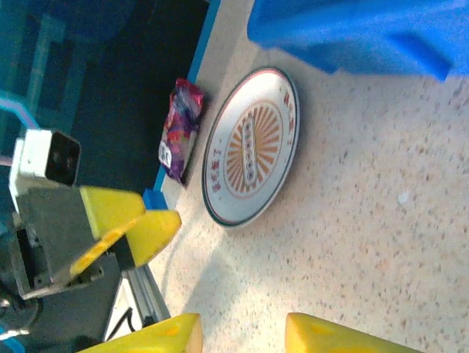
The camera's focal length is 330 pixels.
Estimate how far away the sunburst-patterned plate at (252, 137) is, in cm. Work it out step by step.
Real size ~ 17.2 cm
Opposite edges: (222, 224), (279, 70)
Apparent size = sqrt((279 - 222)**2 + (224 - 70)**2) = 164 px
Depth = focal length * real size / apparent size = 330 * 17.2 / 164 = 34.6 cm
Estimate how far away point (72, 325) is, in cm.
73.4
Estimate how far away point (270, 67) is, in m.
0.347
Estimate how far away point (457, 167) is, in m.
0.193
